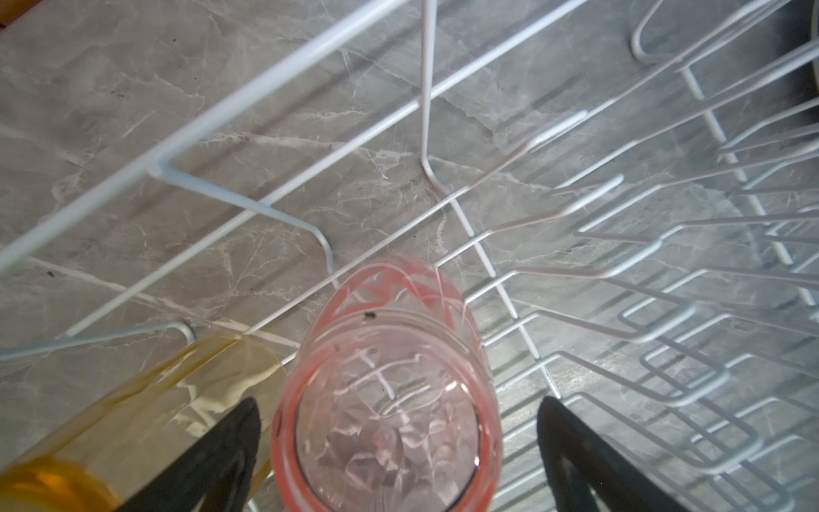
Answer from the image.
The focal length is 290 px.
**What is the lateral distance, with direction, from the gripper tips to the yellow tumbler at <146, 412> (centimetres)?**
Left 9 centimetres.

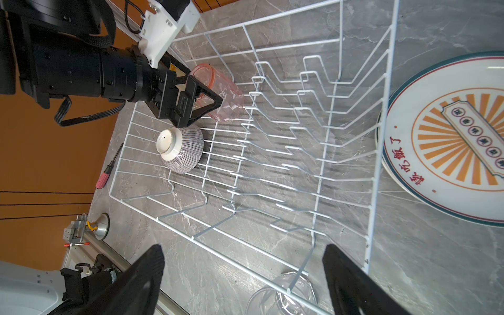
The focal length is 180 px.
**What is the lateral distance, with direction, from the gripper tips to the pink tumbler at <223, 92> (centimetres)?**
Left 4 centimetres.

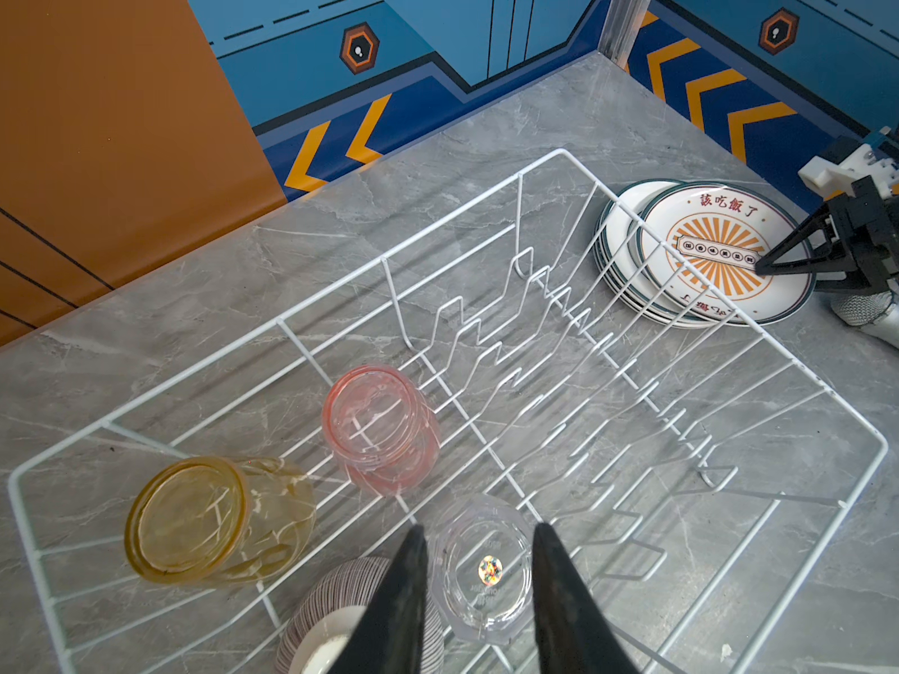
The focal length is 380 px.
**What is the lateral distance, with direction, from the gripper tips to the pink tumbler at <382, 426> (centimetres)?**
Left 6 centimetres.

